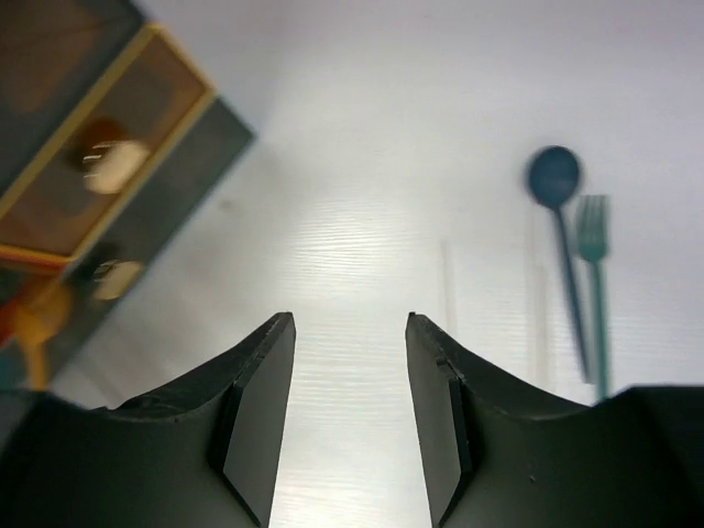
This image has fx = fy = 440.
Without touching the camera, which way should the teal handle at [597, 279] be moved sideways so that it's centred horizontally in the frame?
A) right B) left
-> B)
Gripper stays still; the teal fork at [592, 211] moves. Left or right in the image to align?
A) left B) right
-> A)
